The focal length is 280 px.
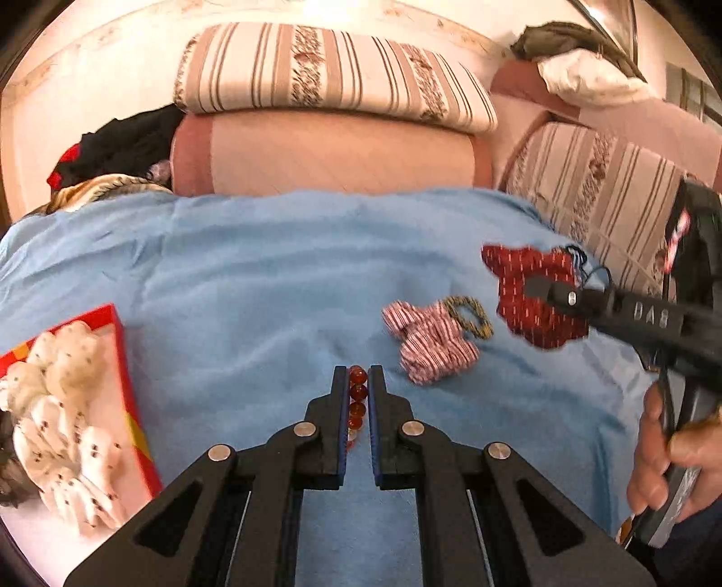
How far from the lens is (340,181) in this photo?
547mm

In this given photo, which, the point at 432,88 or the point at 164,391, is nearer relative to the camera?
the point at 164,391

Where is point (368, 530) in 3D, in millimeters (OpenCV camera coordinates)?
(6, 132, 121)

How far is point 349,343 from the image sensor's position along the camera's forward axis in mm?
233

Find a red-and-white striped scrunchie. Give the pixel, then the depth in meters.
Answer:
(428,342), 0.209 meters

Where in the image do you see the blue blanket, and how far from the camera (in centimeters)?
(248, 293), 25.5 centimeters

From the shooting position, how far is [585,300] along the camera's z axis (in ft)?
0.416

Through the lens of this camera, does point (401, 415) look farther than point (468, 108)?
No

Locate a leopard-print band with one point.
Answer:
(469, 316)

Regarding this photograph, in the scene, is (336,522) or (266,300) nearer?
(336,522)

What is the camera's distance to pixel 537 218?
60.7 cm

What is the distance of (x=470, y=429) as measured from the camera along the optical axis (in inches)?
7.20

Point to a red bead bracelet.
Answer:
(357,398)

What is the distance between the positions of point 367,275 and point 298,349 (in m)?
0.122

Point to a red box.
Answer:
(121, 361)

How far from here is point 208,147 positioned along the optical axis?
0.431 m

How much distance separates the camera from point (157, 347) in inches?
7.55

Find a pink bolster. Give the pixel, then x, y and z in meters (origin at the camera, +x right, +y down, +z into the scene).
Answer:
(325, 153), at (-0.069, -0.307, 0.510)

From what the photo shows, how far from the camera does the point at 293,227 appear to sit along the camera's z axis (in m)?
0.355

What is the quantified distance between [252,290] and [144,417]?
0.517 feet

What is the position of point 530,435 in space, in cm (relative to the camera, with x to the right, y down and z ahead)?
(14.1, 10.9, 17.7)

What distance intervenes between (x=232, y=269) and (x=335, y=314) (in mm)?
127

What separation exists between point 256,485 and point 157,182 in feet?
2.103
